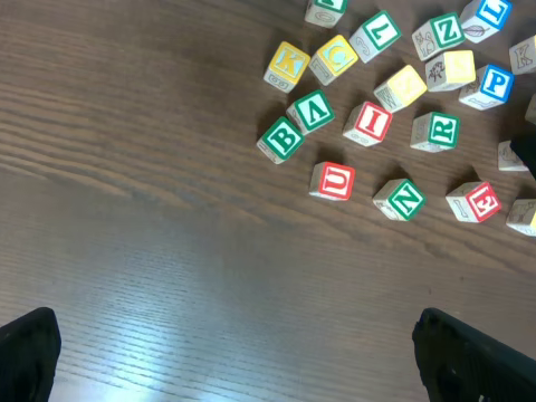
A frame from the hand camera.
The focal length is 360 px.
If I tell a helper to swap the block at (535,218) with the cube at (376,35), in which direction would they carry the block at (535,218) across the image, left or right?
left
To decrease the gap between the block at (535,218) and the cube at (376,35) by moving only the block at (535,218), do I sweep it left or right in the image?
left
